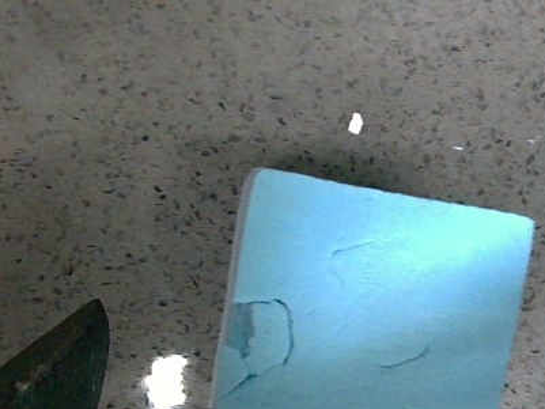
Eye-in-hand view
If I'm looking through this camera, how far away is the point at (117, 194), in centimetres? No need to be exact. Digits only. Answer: 16
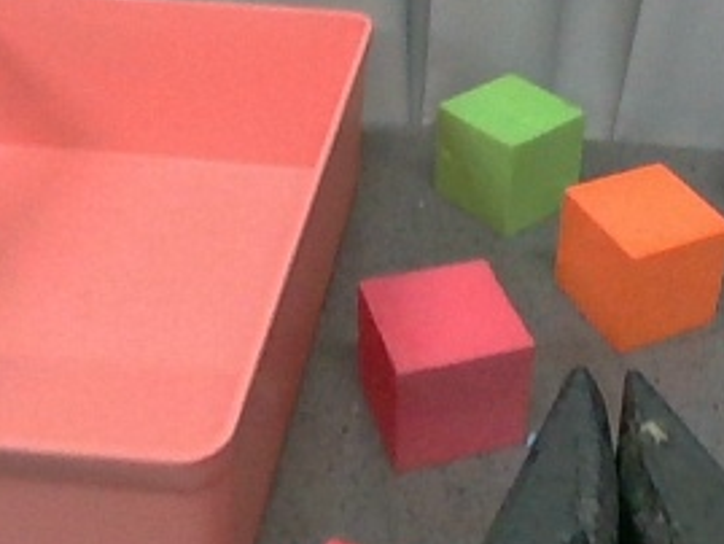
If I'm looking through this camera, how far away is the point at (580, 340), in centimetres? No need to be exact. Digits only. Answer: 53
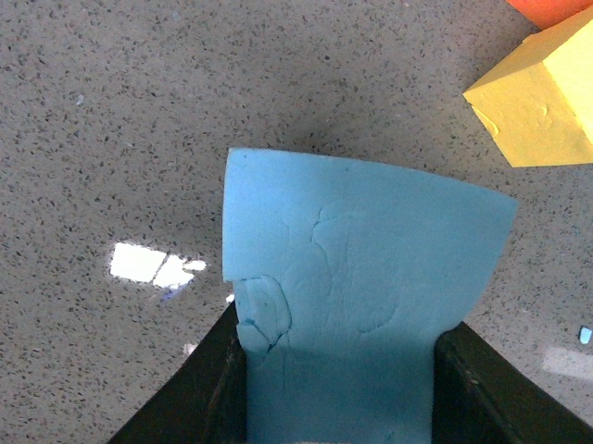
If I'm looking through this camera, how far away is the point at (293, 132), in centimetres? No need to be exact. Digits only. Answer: 21
